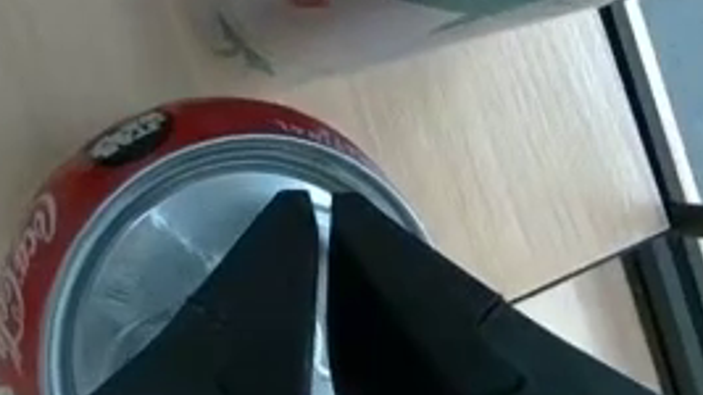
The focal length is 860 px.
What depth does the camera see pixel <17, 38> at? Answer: approximately 21.0 centimeters
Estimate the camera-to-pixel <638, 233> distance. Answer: approximately 28.2 centimeters
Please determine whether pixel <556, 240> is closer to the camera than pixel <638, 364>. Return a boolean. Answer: true
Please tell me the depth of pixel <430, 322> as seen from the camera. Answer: approximately 7.3 centimeters
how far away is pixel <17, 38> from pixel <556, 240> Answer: approximately 16.8 centimeters
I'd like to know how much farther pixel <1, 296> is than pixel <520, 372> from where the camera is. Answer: approximately 4.5 centimeters
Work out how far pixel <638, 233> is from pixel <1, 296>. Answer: approximately 21.7 centimeters
